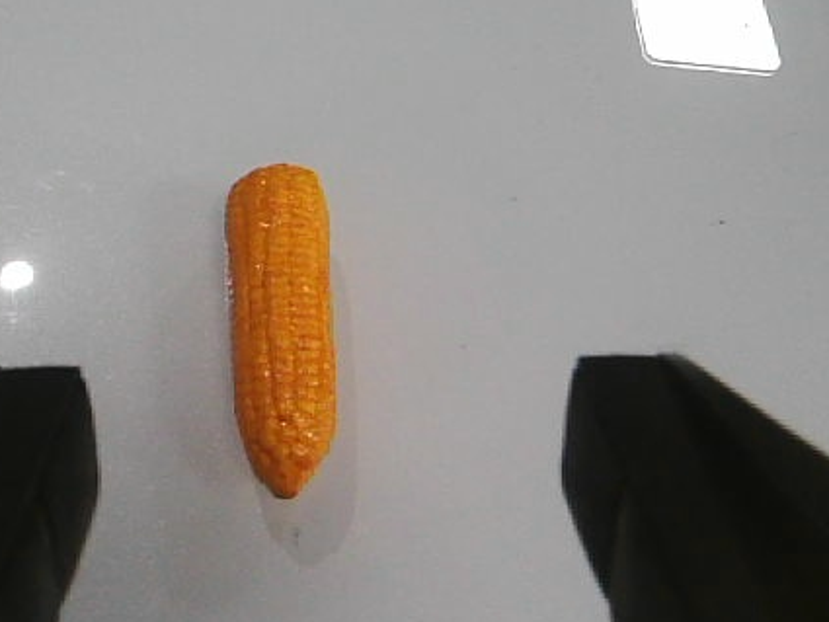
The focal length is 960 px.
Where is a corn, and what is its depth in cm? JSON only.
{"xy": [277, 209], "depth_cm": 38.8}
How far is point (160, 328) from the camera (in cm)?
40.1
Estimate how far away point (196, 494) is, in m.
0.361
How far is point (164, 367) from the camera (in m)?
0.390
